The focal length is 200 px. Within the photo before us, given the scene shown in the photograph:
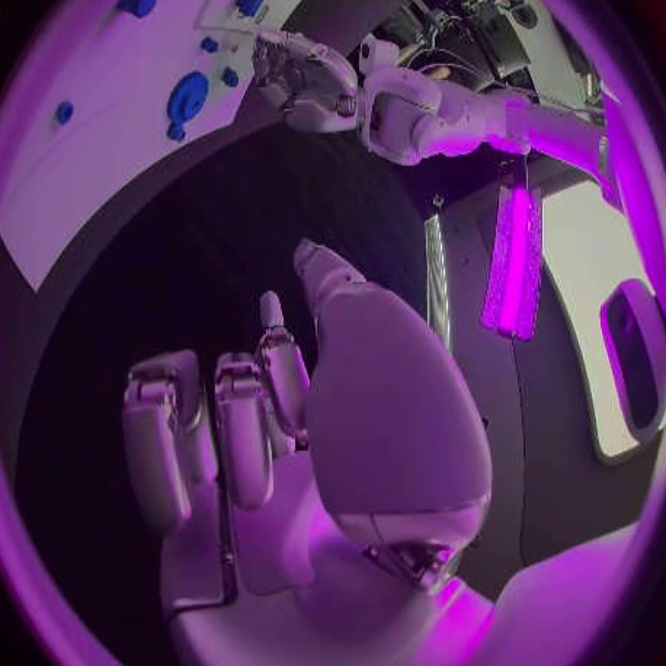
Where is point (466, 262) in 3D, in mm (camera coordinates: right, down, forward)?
(1432, -605, 1792)

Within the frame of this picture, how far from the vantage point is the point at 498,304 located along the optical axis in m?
0.37

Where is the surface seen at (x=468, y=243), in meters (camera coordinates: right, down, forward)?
(1.563, -0.818, 1.865)

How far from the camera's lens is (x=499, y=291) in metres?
0.36

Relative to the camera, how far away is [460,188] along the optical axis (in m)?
2.19

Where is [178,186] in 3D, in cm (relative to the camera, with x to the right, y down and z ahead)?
(-28.5, -22.0, 25.7)

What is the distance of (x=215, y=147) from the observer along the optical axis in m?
0.29

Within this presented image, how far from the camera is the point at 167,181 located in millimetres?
222

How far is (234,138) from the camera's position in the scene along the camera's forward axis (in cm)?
32.6

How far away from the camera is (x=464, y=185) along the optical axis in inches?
83.76

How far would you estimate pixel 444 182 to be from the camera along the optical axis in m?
2.27

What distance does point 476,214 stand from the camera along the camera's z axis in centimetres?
193.0
